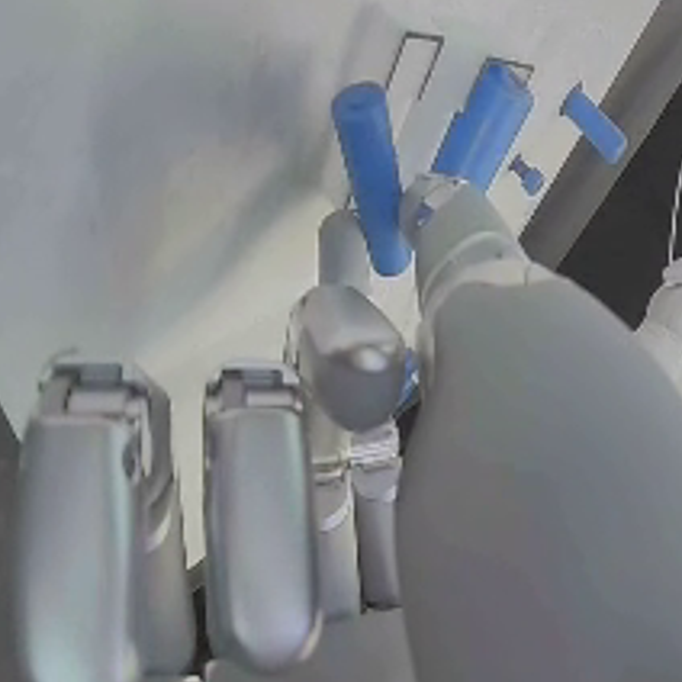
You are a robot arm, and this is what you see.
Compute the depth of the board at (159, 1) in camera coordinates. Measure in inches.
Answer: about 2.9 in
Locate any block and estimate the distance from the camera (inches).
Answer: (480, 114), 5.3 in
